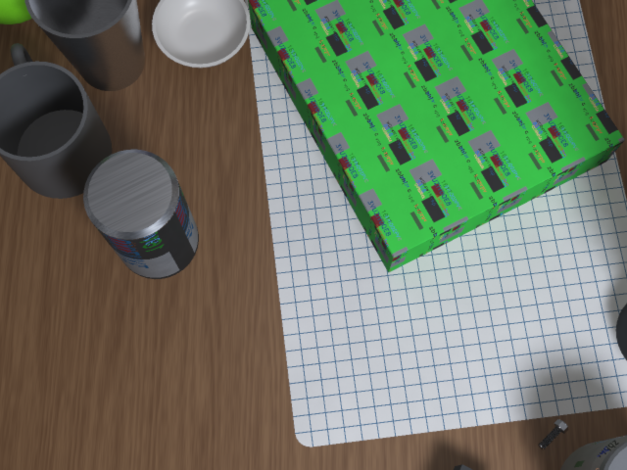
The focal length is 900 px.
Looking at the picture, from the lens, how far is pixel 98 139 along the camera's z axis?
0.711m

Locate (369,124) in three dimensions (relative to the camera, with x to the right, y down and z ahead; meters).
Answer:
(0.045, -0.087, 0.710)

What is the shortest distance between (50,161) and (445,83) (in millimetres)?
313

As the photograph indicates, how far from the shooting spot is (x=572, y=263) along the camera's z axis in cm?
72.9

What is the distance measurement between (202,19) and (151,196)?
23.7 centimetres

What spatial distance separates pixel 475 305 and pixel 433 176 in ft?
0.360

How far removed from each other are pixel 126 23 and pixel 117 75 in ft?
0.240

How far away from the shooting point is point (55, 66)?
0.684 metres

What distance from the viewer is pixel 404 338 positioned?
71.1 centimetres

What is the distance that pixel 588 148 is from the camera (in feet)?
2.313

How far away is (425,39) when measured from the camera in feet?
2.401

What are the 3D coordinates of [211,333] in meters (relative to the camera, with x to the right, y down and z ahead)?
(-0.081, 0.078, 0.712)

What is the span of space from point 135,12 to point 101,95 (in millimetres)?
105

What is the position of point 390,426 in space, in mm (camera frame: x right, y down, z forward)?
(59, 148, 692)

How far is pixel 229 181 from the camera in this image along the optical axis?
74.9 centimetres

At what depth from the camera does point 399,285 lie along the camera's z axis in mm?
723

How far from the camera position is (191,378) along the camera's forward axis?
70.2 centimetres
